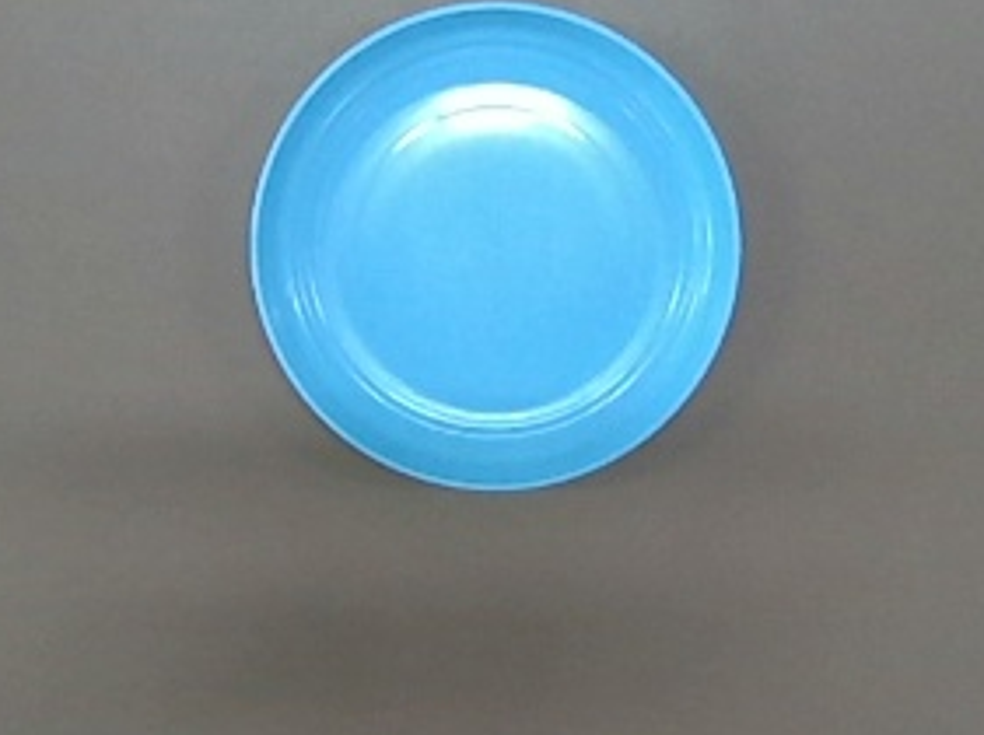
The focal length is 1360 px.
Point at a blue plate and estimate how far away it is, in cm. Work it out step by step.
Position in the image: (499, 236)
Opposite edges: (495, 1), (495, 488)
Apparent size = 488 − 1 = 487 px
Actual size ≈ 19.7 cm
Depth = focal length × actual size / apparent size = 1360 × 19.7 / 487 = 55.0 cm
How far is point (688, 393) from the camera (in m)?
0.557
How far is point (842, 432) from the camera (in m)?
0.588
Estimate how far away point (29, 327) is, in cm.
57.8
